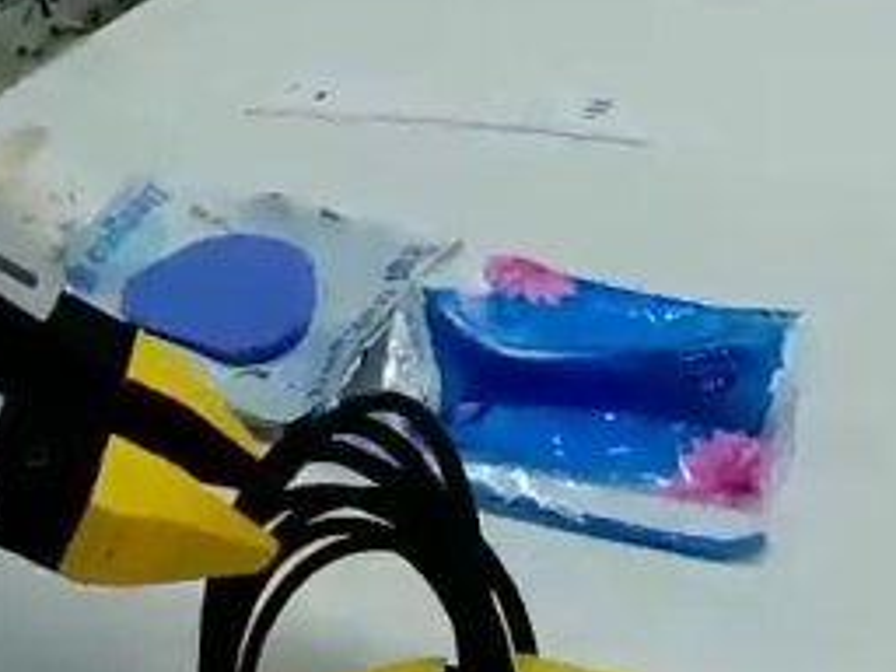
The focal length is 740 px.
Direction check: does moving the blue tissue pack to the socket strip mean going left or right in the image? left
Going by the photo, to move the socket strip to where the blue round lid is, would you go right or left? left
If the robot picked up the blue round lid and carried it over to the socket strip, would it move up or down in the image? up
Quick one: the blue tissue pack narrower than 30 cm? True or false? true
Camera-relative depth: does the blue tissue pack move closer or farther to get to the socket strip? farther
